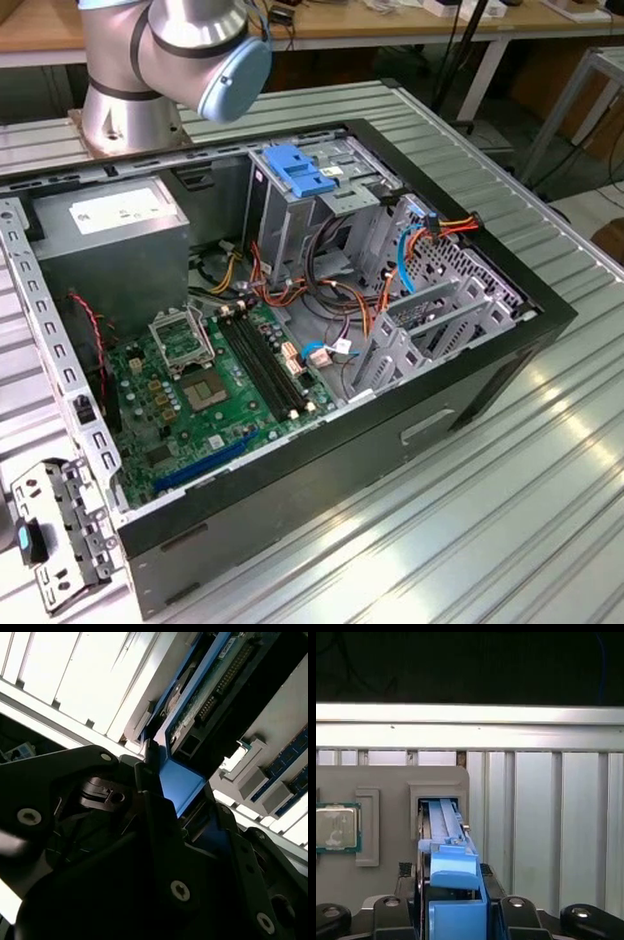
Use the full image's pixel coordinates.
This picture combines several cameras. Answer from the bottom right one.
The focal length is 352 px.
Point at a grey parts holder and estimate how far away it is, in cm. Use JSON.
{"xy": [382, 778], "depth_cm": 27.4}
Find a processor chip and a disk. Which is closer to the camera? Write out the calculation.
Processor chip: pixel (335, 827), depth ≈ 26.1 cm
Disk: pixel (453, 867), depth ≈ 13.1 cm
Comparison: 13.1 < 26.1
Closer: disk
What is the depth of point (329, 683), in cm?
111.5
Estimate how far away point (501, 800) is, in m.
0.290
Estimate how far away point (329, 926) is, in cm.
9.9
